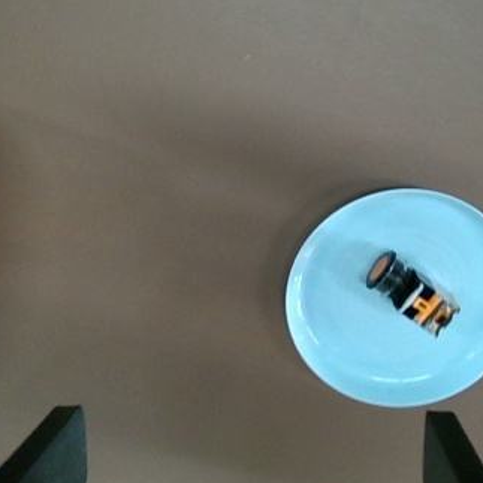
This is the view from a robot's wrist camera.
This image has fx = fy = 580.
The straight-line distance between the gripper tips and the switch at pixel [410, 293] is 0.281 m.
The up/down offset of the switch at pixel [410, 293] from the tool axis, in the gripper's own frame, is 0.029 m down.
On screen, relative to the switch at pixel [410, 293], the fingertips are lower.
